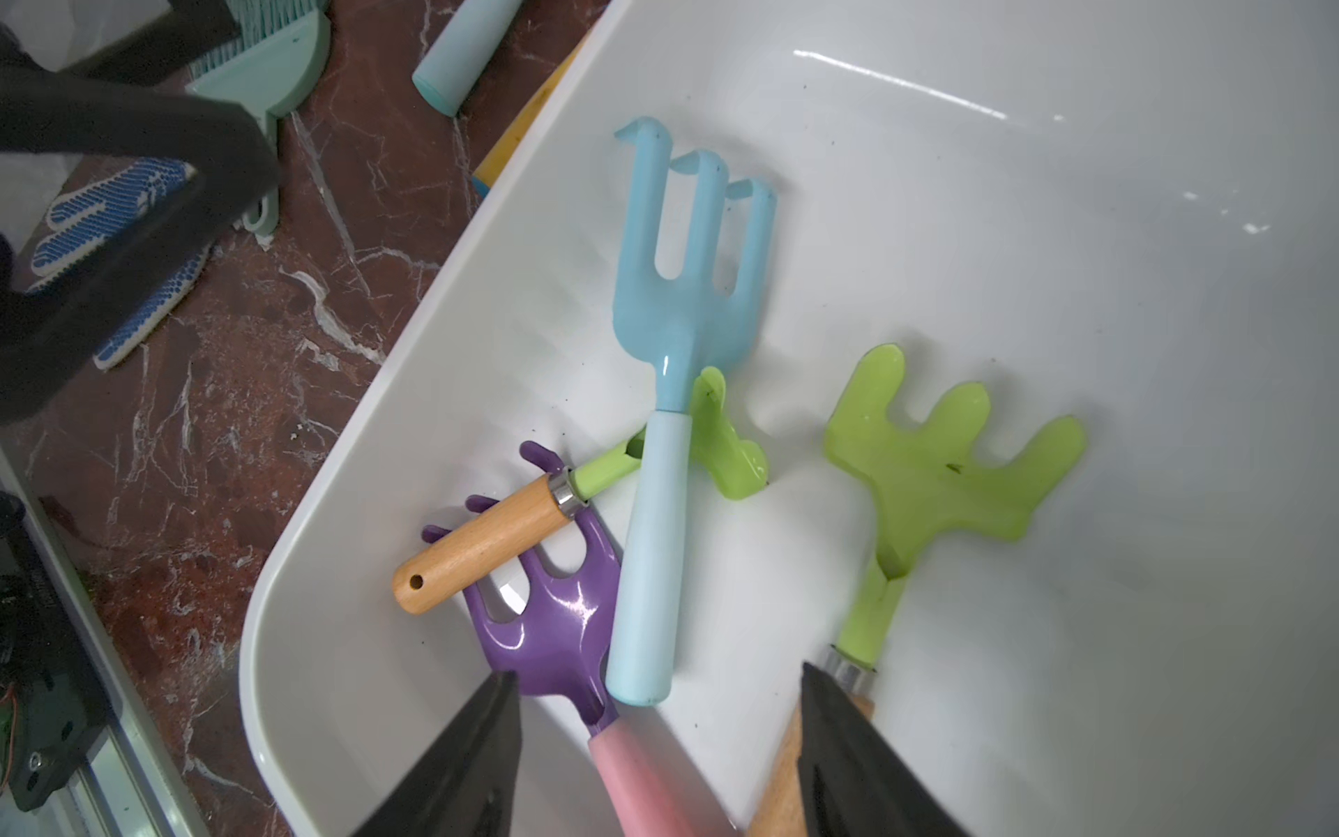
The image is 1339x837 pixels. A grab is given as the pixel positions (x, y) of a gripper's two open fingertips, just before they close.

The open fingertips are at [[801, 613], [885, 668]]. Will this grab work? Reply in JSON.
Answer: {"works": false, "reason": "off_balance"}

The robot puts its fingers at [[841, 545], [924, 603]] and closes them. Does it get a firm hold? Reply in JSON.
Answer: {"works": true}

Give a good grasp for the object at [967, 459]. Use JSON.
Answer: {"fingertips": [[808, 391], [935, 612]]}

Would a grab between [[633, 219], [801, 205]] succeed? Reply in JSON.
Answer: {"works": false, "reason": "off_balance"}

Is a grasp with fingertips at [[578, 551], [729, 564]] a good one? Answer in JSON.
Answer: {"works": false, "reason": "off_balance"}

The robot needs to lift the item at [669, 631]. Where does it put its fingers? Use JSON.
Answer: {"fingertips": [[635, 428], [792, 437]]}

